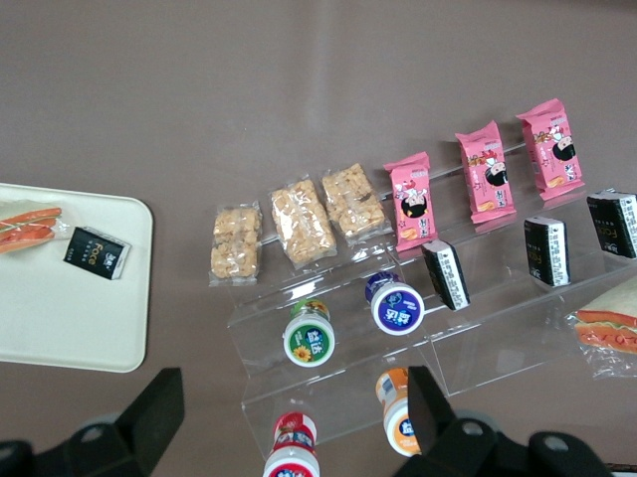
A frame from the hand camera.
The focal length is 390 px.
How far must the end effector travel sideways and vertically to aim directly at the red gum at pixel (291, 447)? Measure in centimetres. Reply in plain English.
=> 2.3 cm to the left and 17.9 cm down, then it's aligned.
How far in front of the tool tip does the red gum at pixel (291, 447) sit along the gripper's axis, ignoring sideways offset? Measure in centimetres. Reply in plain English.
=> Still 19.8 cm.
